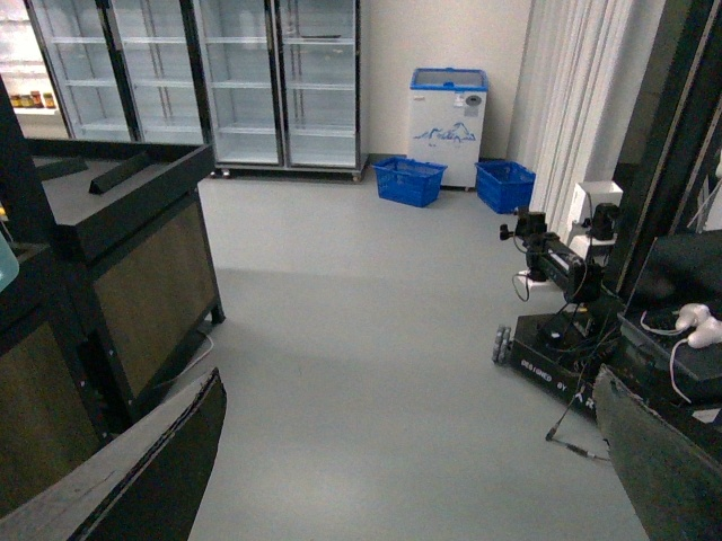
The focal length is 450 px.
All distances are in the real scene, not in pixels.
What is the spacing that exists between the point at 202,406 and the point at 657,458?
8.5 centimetres

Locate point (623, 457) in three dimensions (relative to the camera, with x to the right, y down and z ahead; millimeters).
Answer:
(52, 36, 89)

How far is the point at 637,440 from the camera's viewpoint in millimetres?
84

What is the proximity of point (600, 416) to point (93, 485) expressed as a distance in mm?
97

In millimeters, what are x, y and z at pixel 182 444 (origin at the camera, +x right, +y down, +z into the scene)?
(-33, 31, 81)

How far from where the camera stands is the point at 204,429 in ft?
0.292

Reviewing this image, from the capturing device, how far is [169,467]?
0.256 ft

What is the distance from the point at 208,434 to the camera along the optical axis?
9.1 centimetres

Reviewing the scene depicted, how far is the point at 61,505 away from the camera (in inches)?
2.47

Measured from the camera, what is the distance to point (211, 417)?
9.3cm

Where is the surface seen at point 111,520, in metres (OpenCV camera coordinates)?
(-0.036, 0.035, 0.064)

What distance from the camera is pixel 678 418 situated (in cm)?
7.9

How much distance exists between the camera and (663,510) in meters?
0.079

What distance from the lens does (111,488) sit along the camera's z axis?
0.065 metres
